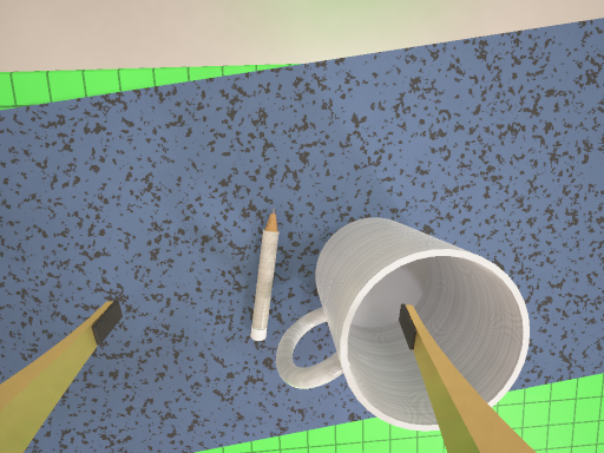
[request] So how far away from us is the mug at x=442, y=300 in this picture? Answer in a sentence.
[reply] The mug at x=442, y=300 lies at roughly 22.8 centimeters from the camera.
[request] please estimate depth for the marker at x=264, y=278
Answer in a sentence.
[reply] The marker at x=264, y=278 sits 24.0 centimeters from the camera.
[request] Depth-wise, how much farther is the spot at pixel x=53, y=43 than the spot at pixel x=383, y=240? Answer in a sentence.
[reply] The offset in depth of the spot at pixel x=53, y=43 relative to the spot at pixel x=383, y=240 is 67.2 centimeters.
